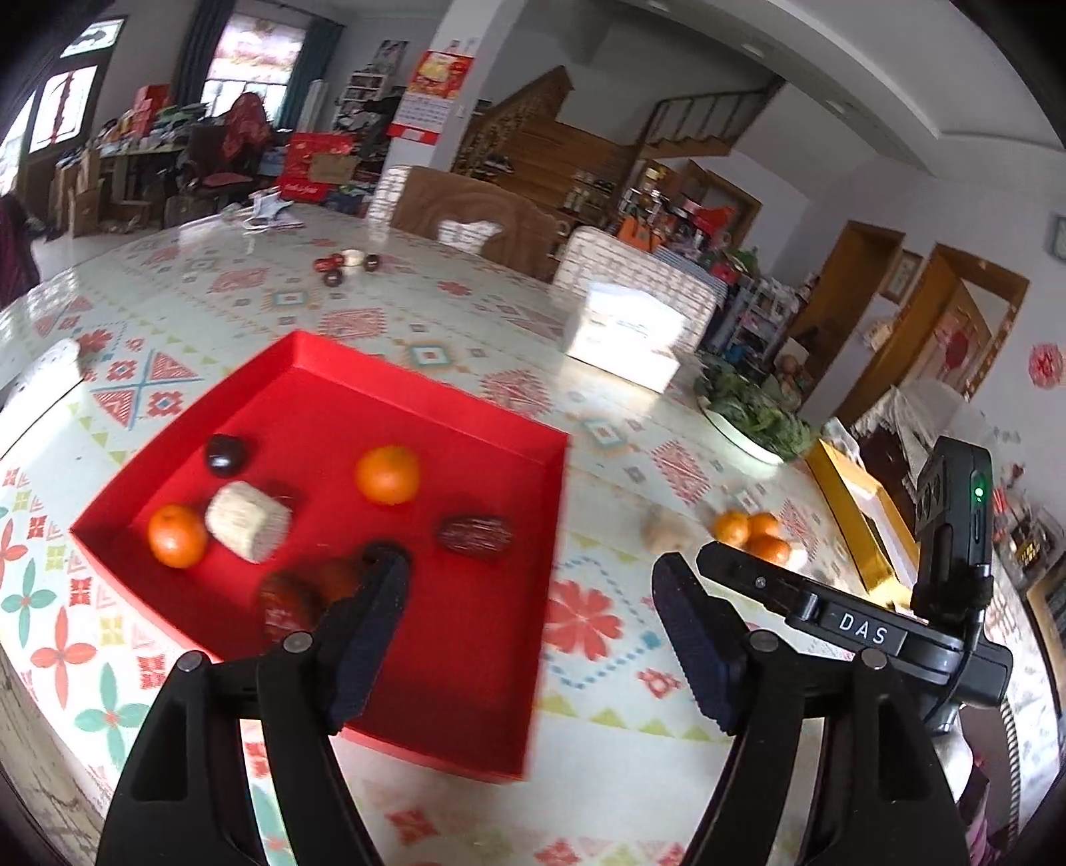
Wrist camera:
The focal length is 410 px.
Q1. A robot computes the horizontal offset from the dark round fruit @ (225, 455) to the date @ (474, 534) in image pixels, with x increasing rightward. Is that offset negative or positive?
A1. Positive

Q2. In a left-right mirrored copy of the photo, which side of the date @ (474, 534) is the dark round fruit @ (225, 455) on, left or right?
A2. Right

